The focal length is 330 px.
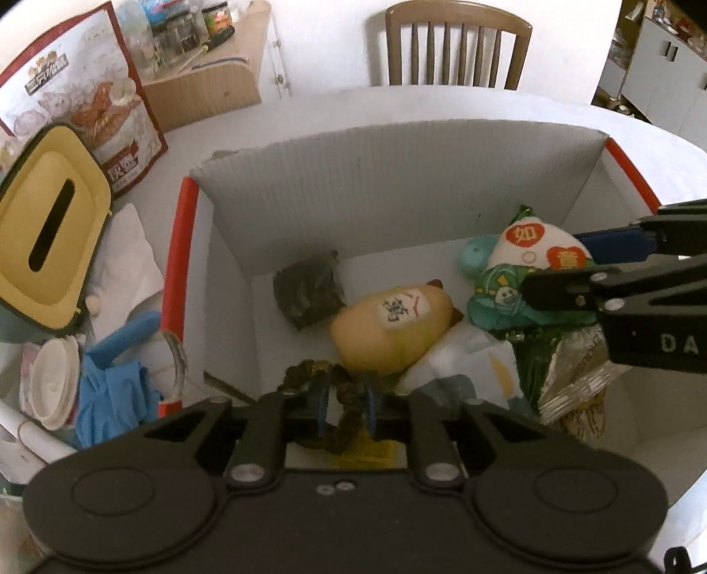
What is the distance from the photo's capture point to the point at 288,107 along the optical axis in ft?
1.190

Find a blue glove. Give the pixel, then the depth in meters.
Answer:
(115, 379), 0.186 meters

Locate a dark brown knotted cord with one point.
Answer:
(348, 397)

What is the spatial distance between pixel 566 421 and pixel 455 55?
1.053 m

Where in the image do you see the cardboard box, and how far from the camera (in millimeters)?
[397,176], 187 millimeters

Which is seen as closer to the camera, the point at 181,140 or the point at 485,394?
the point at 485,394

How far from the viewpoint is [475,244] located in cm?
22.3

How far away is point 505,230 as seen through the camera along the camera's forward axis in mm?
170

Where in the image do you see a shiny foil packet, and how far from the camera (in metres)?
[574,375], 0.142 metres

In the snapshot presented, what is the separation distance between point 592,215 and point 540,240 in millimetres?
111

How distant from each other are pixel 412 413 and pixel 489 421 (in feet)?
0.075

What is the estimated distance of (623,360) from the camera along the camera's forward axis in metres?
0.083

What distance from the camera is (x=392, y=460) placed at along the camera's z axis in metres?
0.157

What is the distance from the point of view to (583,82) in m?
0.869

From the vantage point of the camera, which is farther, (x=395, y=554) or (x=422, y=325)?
(x=422, y=325)

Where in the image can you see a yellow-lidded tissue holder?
(48, 230)

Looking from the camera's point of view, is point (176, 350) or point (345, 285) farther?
point (345, 285)

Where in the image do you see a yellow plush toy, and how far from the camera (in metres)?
(389, 326), 0.171 metres

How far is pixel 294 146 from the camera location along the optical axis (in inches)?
6.23

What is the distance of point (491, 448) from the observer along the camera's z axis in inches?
2.59

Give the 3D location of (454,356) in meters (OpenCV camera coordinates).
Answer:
(0.052, 0.027, 0.152)

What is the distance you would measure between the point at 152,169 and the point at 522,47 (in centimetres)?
103.1

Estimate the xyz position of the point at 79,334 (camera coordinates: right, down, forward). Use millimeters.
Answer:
(-246, 30, 228)
